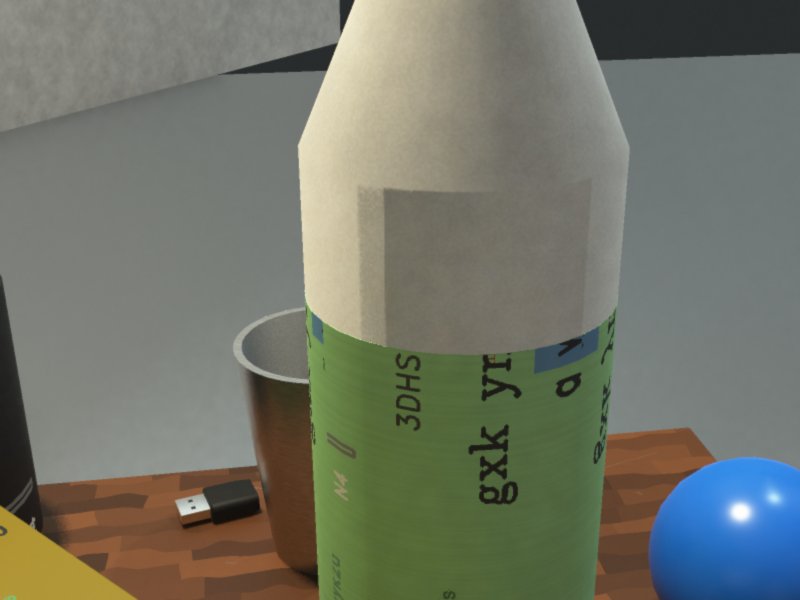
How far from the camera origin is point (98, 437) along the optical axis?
1733 mm

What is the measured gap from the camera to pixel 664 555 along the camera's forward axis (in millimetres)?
332

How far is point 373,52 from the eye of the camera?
21.4 cm

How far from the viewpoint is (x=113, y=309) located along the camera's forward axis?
2226 mm

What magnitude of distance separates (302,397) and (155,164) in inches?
120.47

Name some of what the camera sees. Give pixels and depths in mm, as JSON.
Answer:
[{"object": "plug", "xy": [219, 502], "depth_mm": 419}]

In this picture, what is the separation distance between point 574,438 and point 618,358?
1.79 metres

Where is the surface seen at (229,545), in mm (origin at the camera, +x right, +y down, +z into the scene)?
(-67, 96, 406)

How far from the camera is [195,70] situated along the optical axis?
451.3 centimetres

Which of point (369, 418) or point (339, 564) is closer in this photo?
point (369, 418)

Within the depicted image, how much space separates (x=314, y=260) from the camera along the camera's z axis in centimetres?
23.4

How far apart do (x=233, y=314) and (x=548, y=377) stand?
6.583 ft

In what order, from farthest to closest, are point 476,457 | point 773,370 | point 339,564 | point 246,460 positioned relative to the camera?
point 773,370 > point 246,460 > point 339,564 > point 476,457

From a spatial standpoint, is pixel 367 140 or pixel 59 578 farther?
pixel 59 578

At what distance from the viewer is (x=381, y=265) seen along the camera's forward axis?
21.7 cm

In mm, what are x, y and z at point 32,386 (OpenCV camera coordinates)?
(-673, 158, 1903)

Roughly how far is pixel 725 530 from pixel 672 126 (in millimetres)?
3546

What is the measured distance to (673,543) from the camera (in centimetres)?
32.9
